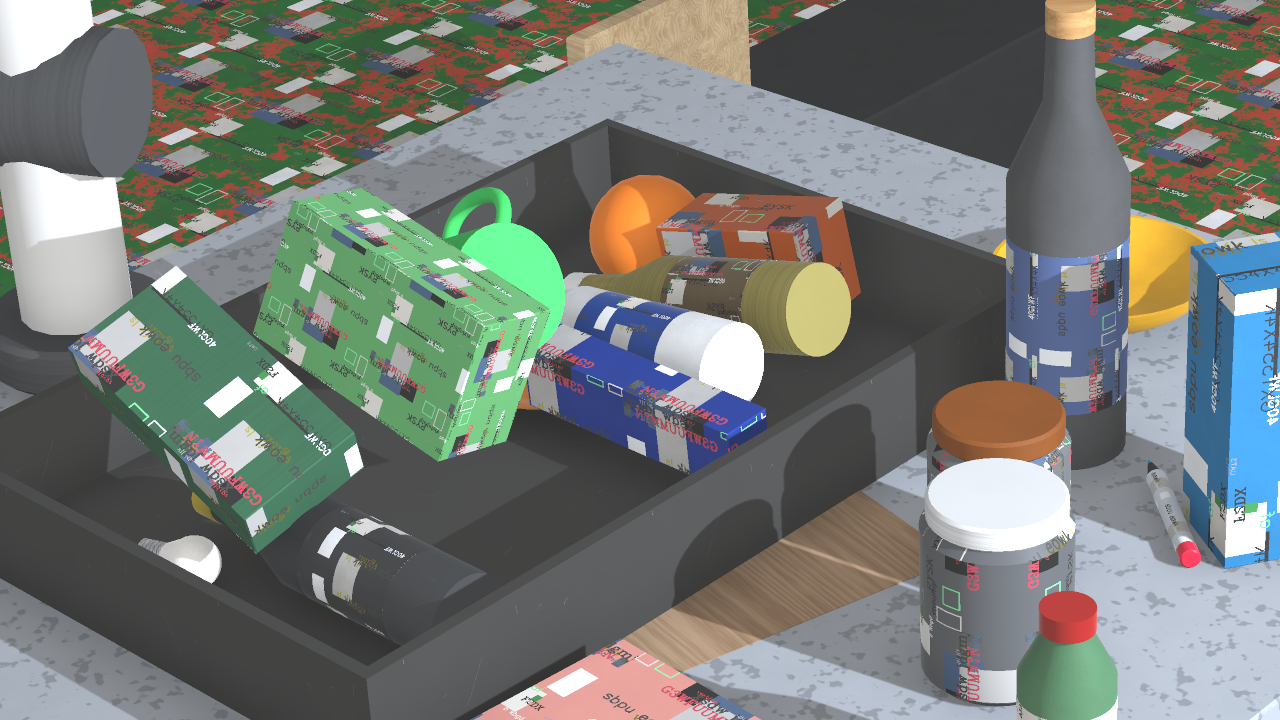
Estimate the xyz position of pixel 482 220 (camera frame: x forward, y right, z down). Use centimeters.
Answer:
(229.6, -11.1, -9.8)

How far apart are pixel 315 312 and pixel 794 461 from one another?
0.31 metres

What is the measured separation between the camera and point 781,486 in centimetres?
198.0

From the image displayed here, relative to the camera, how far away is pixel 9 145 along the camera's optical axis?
84.02 inches

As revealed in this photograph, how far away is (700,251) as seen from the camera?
7.205 feet

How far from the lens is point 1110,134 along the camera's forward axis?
1.98 meters

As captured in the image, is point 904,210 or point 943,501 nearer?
point 943,501

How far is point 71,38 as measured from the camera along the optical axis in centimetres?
211.8

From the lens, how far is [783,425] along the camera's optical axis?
1.97 m

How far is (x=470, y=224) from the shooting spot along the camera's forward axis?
7.506ft

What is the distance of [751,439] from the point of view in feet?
6.42

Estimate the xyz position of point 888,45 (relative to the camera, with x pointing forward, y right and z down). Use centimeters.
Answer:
(424.5, 32.4, -41.0)

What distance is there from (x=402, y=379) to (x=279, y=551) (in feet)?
0.43

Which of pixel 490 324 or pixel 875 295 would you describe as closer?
pixel 490 324

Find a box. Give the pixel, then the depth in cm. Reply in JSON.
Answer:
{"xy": [639, 402], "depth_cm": 202.8}

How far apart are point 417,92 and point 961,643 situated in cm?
306.8

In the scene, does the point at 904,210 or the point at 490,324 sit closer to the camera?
the point at 490,324

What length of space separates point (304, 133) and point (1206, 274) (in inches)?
114.86
